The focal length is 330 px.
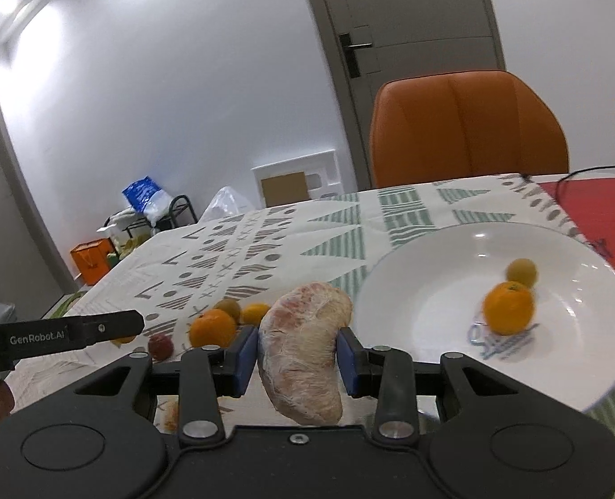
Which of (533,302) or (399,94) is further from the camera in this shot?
(399,94)

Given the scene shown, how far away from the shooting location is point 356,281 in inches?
12.61

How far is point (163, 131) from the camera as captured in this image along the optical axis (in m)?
1.792

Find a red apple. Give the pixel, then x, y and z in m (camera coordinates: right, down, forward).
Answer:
(161, 346), at (-0.138, 0.092, 0.286)

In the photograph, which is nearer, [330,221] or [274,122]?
[330,221]

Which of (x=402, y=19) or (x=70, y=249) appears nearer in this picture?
(x=402, y=19)

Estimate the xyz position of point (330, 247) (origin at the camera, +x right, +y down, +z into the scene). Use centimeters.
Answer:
(2.7, -0.2, 38.6)

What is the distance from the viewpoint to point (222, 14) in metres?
1.403

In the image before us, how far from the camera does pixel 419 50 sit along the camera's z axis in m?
1.352

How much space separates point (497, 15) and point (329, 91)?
98.2cm

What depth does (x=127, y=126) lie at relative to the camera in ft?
5.914

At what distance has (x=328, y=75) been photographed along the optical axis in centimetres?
150.6

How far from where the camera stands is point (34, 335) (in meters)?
0.124

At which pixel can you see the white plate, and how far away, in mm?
(424, 315), 248 mm

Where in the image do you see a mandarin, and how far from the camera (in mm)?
[509,308], 197 mm

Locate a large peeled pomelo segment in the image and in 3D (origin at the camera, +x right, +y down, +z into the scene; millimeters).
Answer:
[303, 351], at (-1, 38, 119)

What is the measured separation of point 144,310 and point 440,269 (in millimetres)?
328

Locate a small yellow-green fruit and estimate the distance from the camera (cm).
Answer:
[521, 272], 22.9 cm

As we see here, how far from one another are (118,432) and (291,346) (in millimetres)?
78

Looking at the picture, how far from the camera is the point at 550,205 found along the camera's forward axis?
0.309 m

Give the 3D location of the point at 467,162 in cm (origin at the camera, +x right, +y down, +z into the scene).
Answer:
(37.2, -20.4, 69.7)

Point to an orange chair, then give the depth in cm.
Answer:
[467,130], 68.2 cm

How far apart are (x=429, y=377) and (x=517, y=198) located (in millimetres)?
382
